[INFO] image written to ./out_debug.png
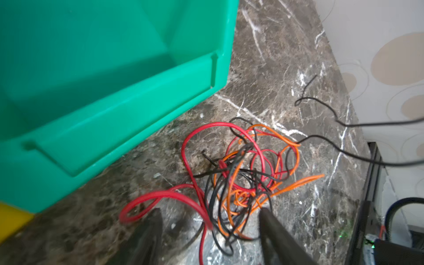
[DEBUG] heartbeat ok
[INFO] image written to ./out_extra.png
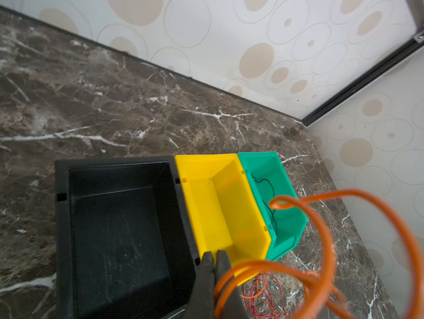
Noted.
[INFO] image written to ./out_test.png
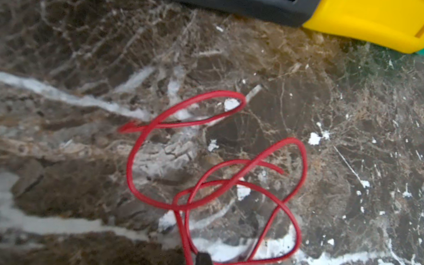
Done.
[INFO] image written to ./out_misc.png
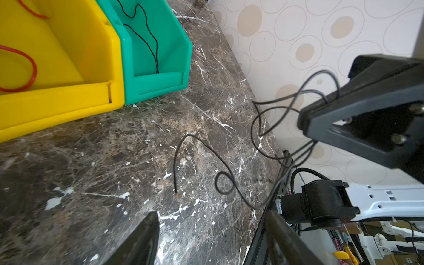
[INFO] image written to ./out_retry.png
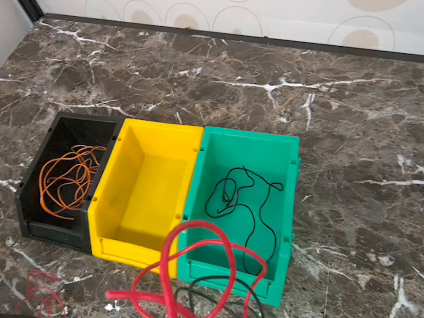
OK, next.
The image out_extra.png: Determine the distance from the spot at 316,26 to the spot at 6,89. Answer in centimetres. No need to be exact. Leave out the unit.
64
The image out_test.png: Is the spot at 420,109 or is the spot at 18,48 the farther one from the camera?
spot at 420,109
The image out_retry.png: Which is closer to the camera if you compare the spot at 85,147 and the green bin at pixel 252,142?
green bin at pixel 252,142
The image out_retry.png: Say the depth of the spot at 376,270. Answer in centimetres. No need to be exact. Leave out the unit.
39
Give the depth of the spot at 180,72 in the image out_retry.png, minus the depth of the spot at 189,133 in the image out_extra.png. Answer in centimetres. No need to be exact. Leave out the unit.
21
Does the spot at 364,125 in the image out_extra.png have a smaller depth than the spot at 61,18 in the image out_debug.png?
nope
